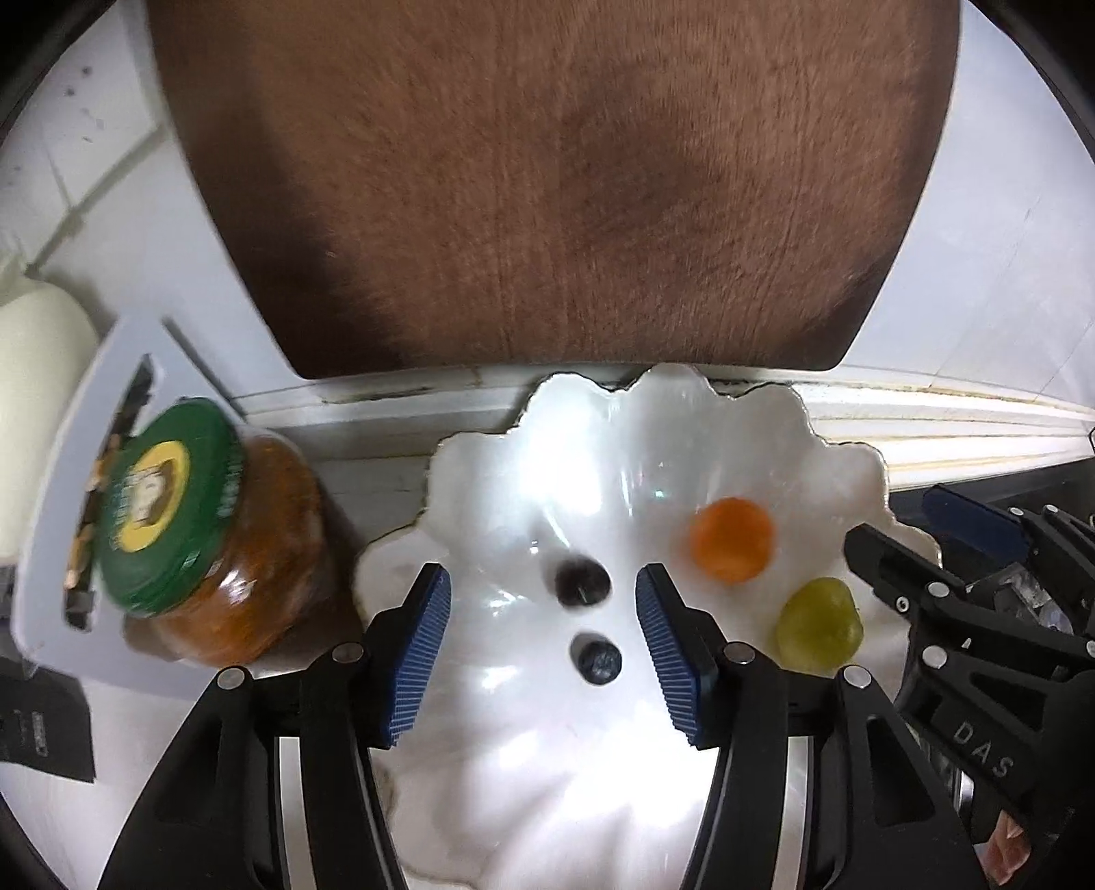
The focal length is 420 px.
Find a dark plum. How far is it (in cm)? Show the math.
Location: (582, 582)
Opposite edges: (553, 584), (610, 578)
Apparent size = sqrt((610 - 553)^2 + (584 - 578)^2) = 57 px
True size: about 2.9 cm
Depth = focal length * true size / apparent size = 420 * 2.9 / 57 = 21.4 cm
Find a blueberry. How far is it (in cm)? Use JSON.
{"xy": [597, 658], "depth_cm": 18.0}
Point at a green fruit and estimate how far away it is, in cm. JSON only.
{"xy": [820, 624], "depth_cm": 15.3}
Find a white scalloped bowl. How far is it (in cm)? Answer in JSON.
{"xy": [842, 473], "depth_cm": 18.4}
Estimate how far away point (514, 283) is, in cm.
14.0
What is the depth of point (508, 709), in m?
0.179
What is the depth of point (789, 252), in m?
0.119
